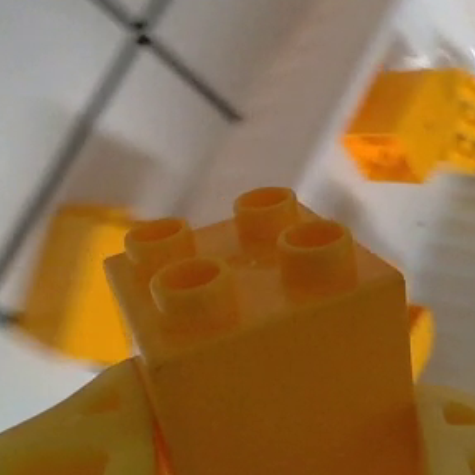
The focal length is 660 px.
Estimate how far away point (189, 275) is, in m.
0.074
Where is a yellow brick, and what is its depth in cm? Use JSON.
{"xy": [268, 321], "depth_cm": 6.7}
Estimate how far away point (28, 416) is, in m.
0.197
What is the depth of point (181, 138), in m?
0.232
